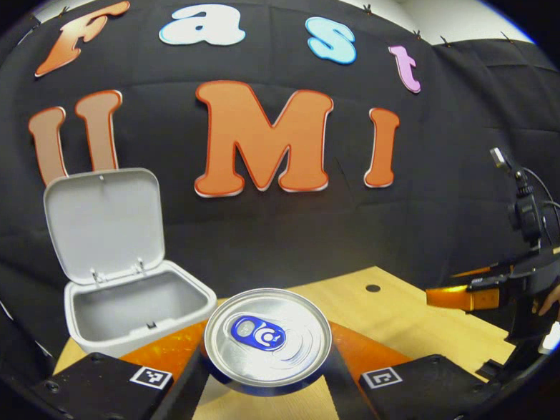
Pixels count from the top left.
Estimate the real-world distance between the table at (x=407, y=308) and the black cloth wall at (x=450, y=164). Answer: 75.2 centimetres
Taking depth into account, what's the distance between the spot at (x=297, y=202) and the spot at (x=193, y=199)? Answer: 27.7 centimetres
Of the black cloth wall at (x=450, y=164) and the spot at (x=297, y=202), is the latter farther from the camera? Answer: nope
So how far away from us is the table at (x=407, y=308) in this picture? Answer: 58.9 centimetres
What is the distance between the camera and the spot at (x=193, y=199)? Answer: 52.0 centimetres
Given the spot at (x=80, y=219) and the spot at (x=171, y=67), return the one farther from the camera. Answer: the spot at (x=171, y=67)
How far into the scene is the spot at (x=256, y=276), counting from the camera? Answer: 67.8 centimetres
